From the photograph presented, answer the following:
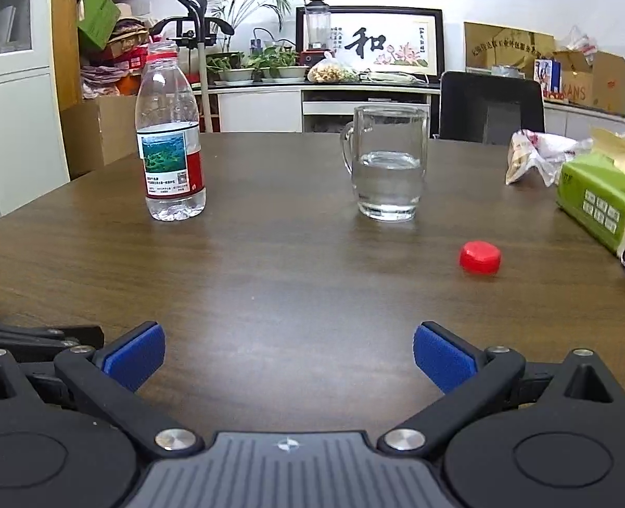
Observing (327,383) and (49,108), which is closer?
(327,383)

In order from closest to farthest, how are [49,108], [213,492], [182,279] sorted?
[213,492] → [182,279] → [49,108]

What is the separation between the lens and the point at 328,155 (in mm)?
493

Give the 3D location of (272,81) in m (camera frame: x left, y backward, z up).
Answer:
(0.179, -1.676, 0.804)

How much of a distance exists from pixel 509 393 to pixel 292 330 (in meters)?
0.134

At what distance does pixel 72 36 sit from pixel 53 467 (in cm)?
204.8

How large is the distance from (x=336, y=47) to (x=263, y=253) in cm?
188.7

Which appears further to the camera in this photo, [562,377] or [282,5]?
[282,5]

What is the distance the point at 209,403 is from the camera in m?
0.155

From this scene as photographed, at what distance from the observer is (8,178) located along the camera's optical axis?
0.986 meters

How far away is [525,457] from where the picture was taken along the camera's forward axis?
0.162 feet

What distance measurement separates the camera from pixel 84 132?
1.393 meters

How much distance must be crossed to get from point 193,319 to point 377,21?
2.001 m

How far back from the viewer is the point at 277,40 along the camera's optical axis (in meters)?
1.826

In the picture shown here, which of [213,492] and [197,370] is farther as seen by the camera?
[197,370]

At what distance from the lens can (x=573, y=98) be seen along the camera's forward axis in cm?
144.9

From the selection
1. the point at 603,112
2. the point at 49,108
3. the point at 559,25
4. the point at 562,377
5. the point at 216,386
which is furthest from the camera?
the point at 559,25

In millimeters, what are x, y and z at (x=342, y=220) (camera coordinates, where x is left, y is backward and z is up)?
(-25, -317, 28)

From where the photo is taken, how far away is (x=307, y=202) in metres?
0.352

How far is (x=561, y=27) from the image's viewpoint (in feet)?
5.043

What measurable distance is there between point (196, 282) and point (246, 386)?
0.313 ft

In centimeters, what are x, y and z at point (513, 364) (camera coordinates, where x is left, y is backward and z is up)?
(-4.7, -8.0, -2.6)

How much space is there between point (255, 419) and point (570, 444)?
0.410ft
